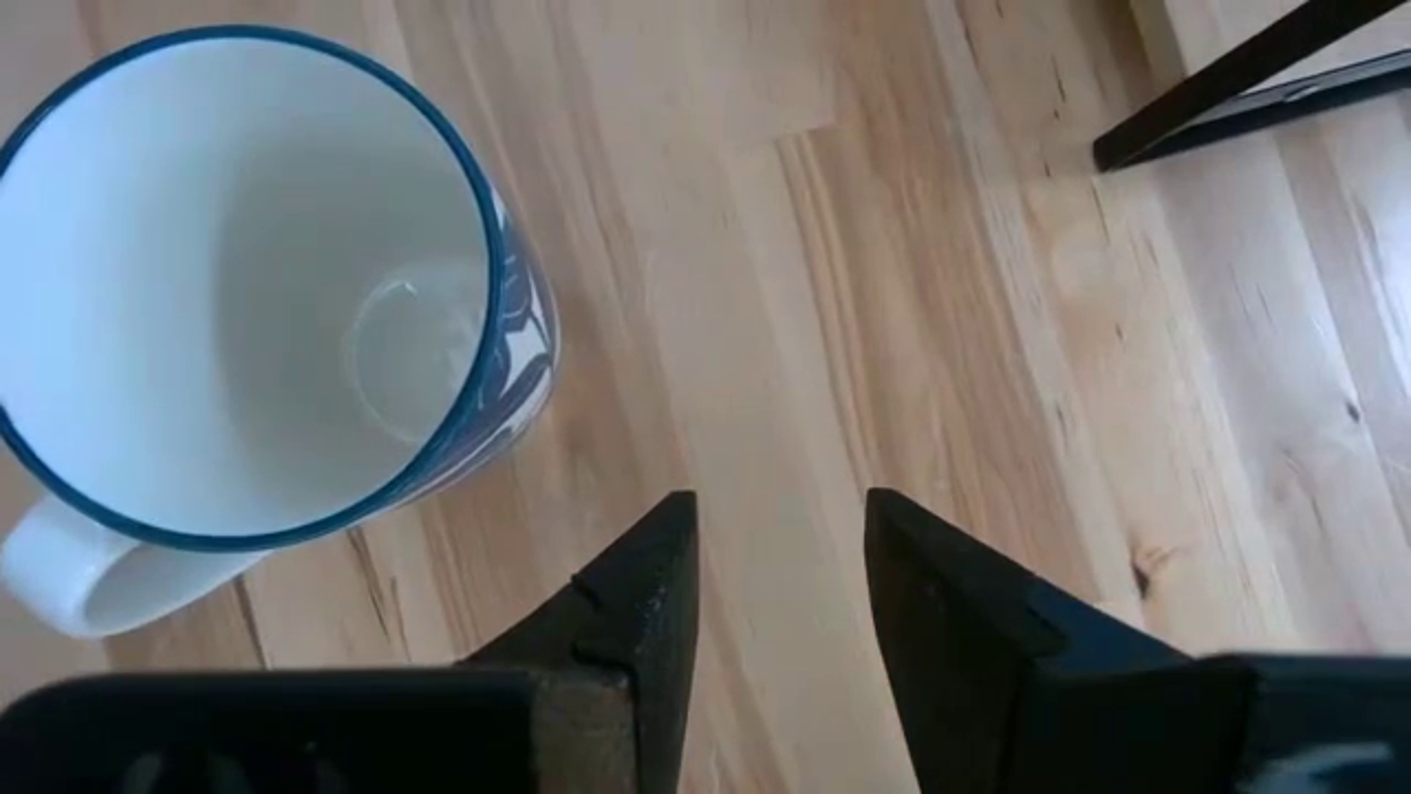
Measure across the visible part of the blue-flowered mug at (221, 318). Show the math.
Actual span ~ 8.4 cm
Opposite edges: (101, 59), (322, 535)
Span in the image = sqrt((322 - 101)**2 + (535 - 59)**2) = 525 px
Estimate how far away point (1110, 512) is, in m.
0.224
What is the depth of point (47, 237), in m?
0.118
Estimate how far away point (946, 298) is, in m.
0.226
